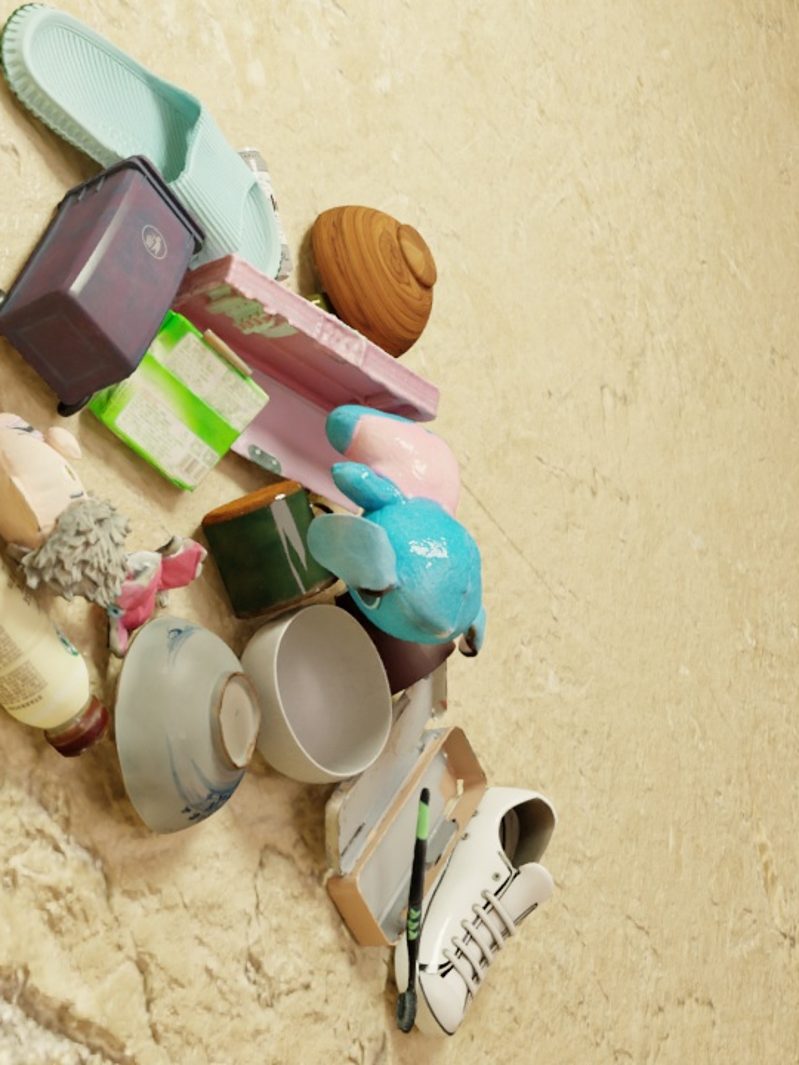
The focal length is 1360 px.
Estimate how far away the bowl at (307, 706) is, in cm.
102.5
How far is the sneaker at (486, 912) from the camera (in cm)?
114.3
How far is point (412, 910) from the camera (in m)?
1.058
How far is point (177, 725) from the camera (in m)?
0.889
